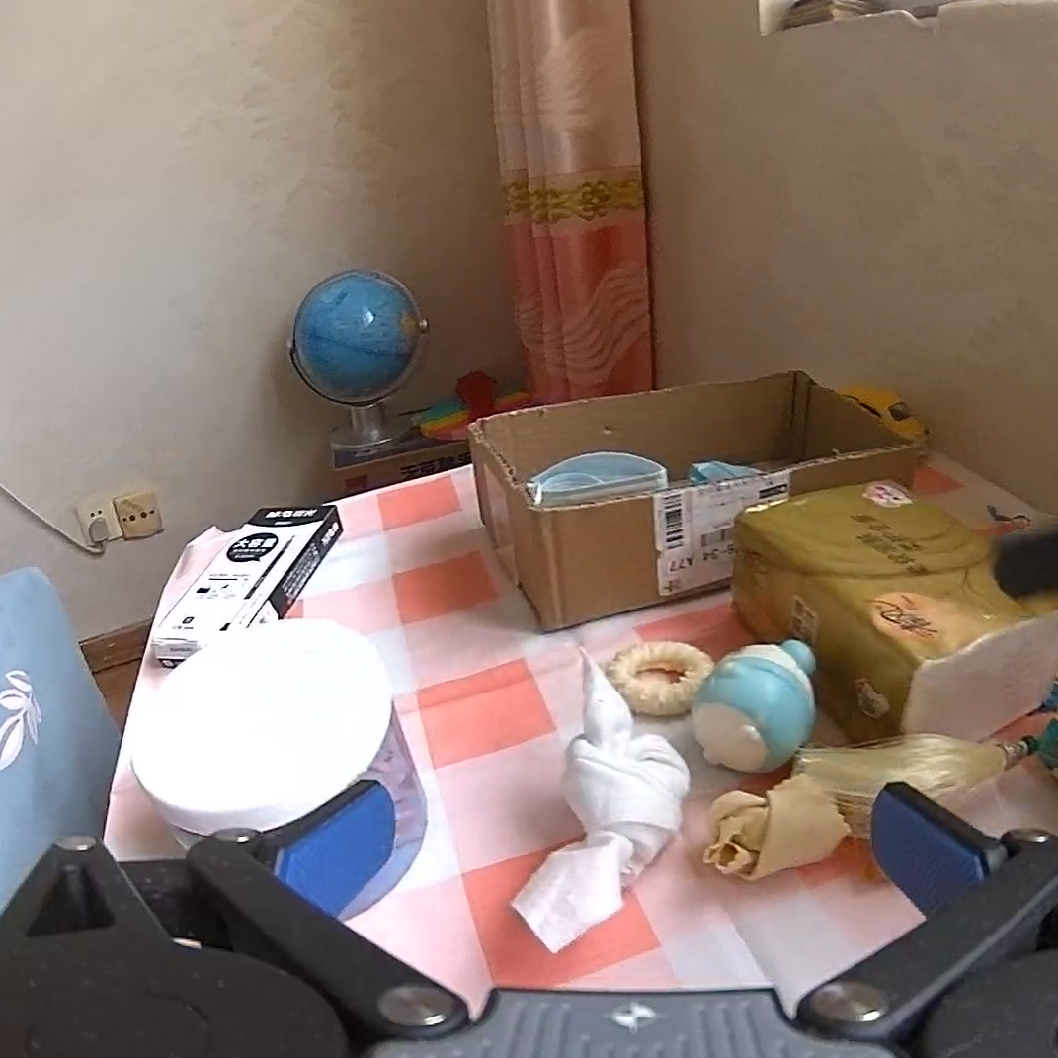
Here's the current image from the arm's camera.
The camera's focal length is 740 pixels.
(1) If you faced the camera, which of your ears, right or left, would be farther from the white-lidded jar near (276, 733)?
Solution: Left
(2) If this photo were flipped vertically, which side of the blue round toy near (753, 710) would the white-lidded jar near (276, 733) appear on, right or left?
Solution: Left
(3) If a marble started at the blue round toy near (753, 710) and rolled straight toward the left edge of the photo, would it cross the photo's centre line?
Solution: Yes
